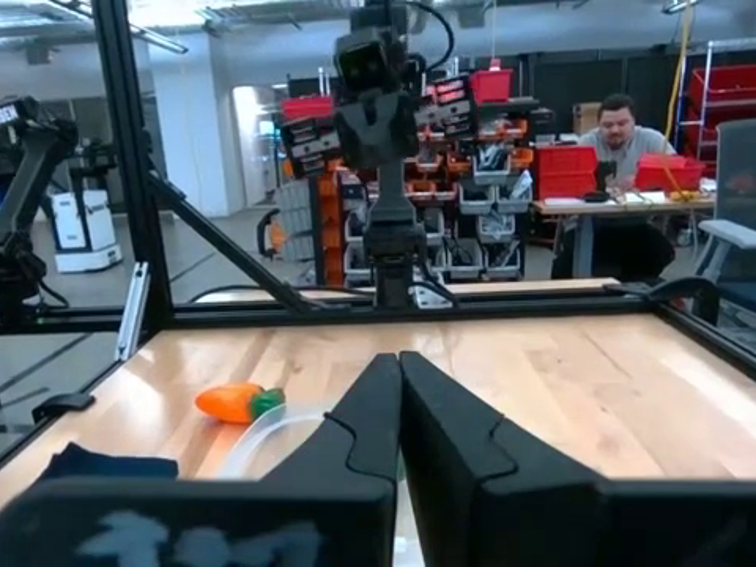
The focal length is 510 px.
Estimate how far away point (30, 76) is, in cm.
460.0
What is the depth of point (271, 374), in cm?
63.6
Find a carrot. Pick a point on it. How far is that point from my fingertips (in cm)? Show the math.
Where the fingertips would meet: pixel (394, 373), depth ≈ 10.9 cm
Carrot: pixel (233, 402), depth ≈ 51.0 cm
Forward = object depth − fingertip depth = 51.0 − 10.9 = 40.1 cm
Right of the fingertips ≈ -12.2 cm
Down from the fingertips ≈ 9.8 cm
Straight-line distance = √(forward² + right² + down²) = √(40.1² + (-12.2)² + 9.8²) = 43.0 cm
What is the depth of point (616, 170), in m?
2.740
